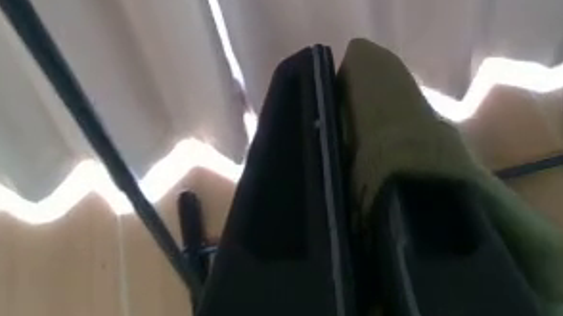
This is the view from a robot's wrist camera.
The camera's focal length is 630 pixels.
**Depth-wise, point (320, 179) or point (203, 165): which comes first?**
Point (320, 179).

**Could you tell me how far apart point (190, 171) and point (194, 230) really are?**
Approx. 117 mm.

**Tell me how far into the scene point (136, 225) sits, measured from the camera.**
Approx. 1172 mm.

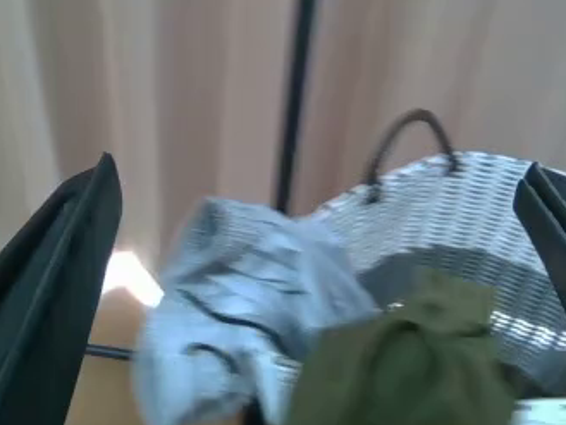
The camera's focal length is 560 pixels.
**Depth-wise, point (393, 353) or point (436, 61): which comes first?**
Point (393, 353).

**Could you tell me how far apart point (436, 61) and point (205, 62) really are?**
Approx. 330 mm.

**Tell me how far into the scene point (353, 164) sits, measured from the camera.**
Approx. 905 mm.

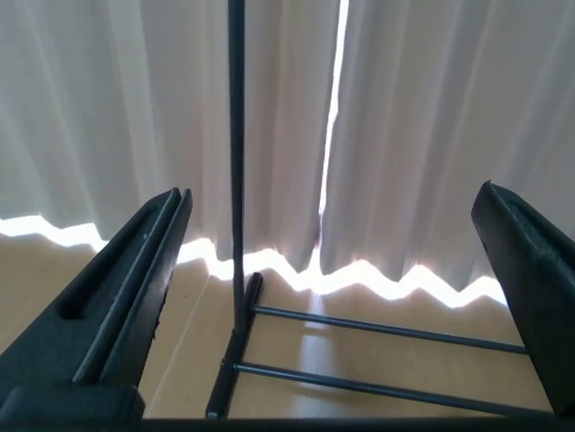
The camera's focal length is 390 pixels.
**Depth-wise, point (443, 371) or point (191, 288): which comes first?**
Point (443, 371).

**Could you tell me how far apart point (181, 35) and point (205, 337) really are?**
Approx. 672 mm.

**Tell me how far into the scene point (135, 145) sits, measured from the camera.**
Approx. 945 mm.

